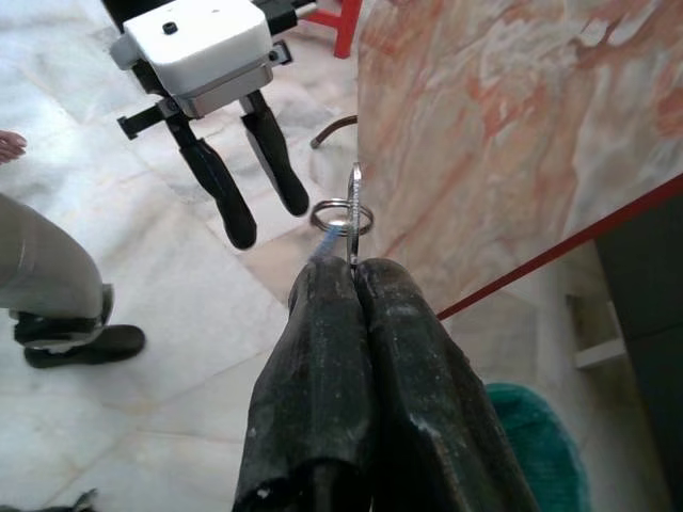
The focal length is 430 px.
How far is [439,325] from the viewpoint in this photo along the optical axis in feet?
0.224

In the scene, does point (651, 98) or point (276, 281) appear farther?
point (276, 281)

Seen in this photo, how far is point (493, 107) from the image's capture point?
0.503 meters

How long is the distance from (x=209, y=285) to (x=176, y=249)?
11.2cm

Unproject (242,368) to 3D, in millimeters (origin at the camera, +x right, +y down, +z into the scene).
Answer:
(-200, 240, 875)

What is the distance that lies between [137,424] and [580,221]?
778 mm

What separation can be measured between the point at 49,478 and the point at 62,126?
76.1 cm

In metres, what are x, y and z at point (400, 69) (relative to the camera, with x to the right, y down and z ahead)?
(0.113, -0.342, 0.808)

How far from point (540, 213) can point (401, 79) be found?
0.489 m

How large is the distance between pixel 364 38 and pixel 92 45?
0.741m

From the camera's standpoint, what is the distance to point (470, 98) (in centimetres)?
55.7

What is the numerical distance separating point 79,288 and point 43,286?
4.1 centimetres

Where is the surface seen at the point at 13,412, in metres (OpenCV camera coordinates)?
(-0.552, 0.272, 0.722)

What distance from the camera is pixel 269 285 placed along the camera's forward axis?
0.981 metres

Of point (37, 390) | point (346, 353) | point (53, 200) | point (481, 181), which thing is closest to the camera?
point (346, 353)

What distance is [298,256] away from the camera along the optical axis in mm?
1043

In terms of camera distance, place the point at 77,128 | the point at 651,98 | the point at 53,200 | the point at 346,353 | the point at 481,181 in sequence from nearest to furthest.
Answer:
1. the point at 346,353
2. the point at 651,98
3. the point at 481,181
4. the point at 53,200
5. the point at 77,128

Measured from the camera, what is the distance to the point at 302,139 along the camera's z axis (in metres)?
1.229

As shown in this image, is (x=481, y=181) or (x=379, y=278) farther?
(x=481, y=181)

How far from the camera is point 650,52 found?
32.6cm

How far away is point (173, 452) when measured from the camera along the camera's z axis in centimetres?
76.8

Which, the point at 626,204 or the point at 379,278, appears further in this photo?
the point at 626,204

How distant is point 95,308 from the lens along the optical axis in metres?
0.454
